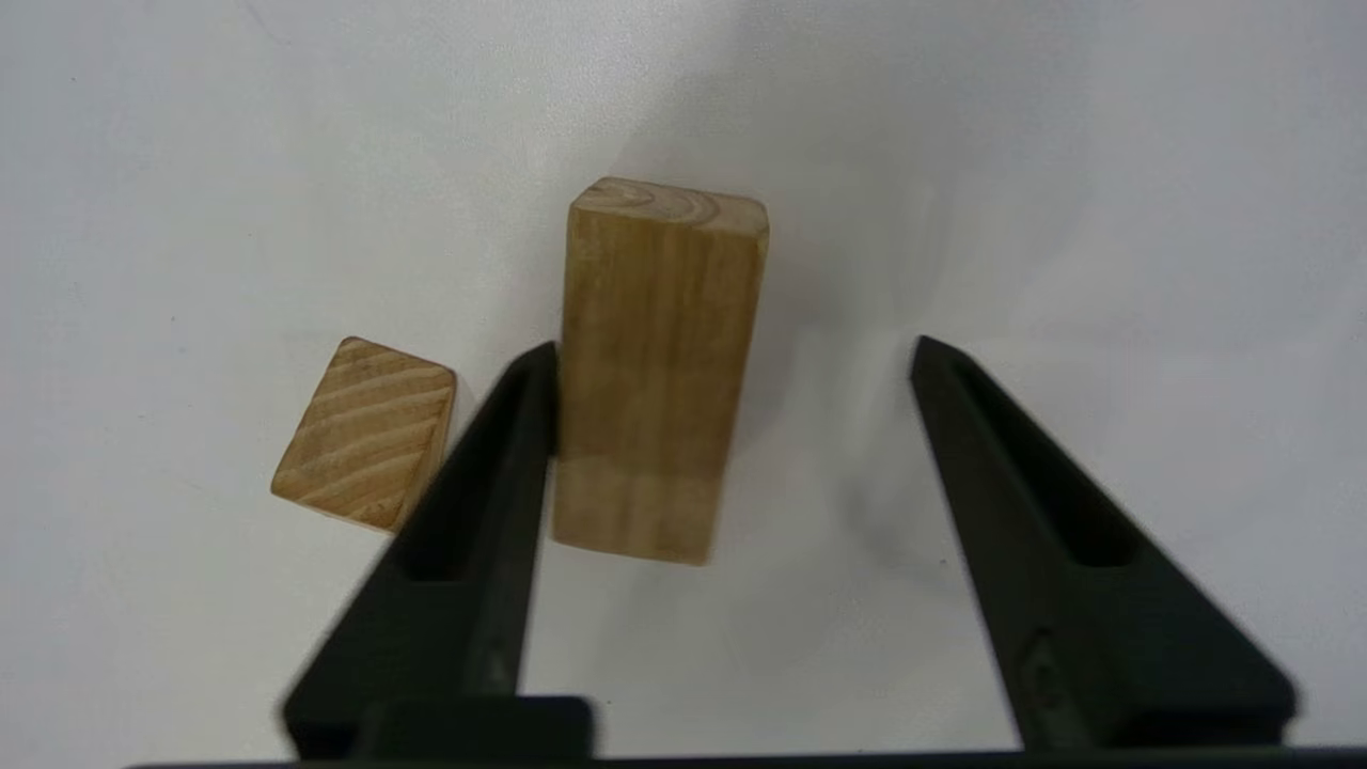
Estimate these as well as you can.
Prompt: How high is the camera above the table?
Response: 129 mm.

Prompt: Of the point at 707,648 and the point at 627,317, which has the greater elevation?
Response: The point at 627,317.

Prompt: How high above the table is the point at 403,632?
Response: 75 mm.

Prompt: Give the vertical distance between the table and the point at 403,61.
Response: 0 mm.

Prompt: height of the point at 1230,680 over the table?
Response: 74 mm.

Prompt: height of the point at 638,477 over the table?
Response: 28 mm.

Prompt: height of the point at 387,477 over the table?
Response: 19 mm.

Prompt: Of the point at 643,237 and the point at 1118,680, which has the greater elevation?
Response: The point at 1118,680.

